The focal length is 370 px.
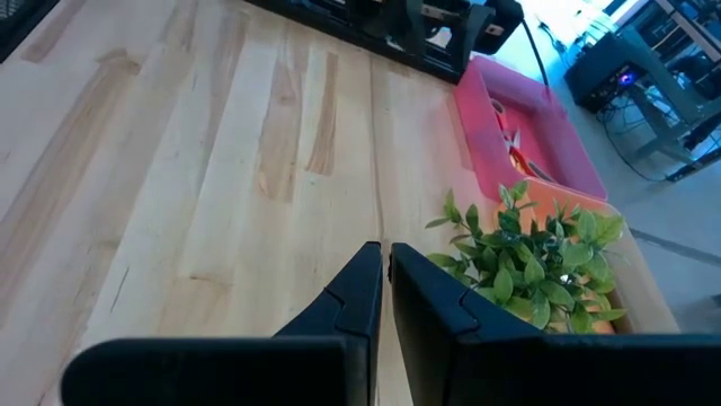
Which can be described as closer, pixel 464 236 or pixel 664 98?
pixel 464 236

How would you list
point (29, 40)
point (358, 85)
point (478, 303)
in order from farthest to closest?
point (358, 85), point (29, 40), point (478, 303)

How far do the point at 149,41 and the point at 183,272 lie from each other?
0.922 feet

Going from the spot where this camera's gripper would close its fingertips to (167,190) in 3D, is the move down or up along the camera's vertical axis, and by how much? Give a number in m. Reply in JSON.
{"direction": "up", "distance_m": 0.028}

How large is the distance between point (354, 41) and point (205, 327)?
481 mm

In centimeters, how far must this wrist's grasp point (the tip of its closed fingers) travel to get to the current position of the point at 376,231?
29.3

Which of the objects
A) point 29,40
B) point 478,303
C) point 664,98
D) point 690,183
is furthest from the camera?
point 690,183

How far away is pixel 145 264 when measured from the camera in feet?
0.937

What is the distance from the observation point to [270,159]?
394 mm

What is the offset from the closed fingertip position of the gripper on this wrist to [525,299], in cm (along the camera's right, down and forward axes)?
(12.0, 5.8, 17.7)

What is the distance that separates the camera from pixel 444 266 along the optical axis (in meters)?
0.322

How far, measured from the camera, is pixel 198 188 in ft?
1.114

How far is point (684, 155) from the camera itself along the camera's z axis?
3.061 meters

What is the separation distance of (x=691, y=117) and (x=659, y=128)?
0.940 ft

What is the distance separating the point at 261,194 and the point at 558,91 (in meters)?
3.572

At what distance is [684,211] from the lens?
3.003 meters

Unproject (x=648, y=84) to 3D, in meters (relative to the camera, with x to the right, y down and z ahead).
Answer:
(2.501, -1.010, 3.141)

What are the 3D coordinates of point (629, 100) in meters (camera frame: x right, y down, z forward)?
(2.440, -0.904, 3.284)

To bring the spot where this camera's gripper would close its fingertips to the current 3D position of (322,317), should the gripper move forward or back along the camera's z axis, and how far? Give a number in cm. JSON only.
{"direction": "back", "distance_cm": 4.5}

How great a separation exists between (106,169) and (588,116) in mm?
3828

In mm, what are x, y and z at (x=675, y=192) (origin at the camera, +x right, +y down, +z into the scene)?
(2725, -77, 3131)

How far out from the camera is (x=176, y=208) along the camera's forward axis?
0.321 metres

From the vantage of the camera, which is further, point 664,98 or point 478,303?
point 664,98

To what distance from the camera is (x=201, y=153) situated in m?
0.361

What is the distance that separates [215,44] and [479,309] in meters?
0.486

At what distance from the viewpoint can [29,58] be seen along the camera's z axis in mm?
338
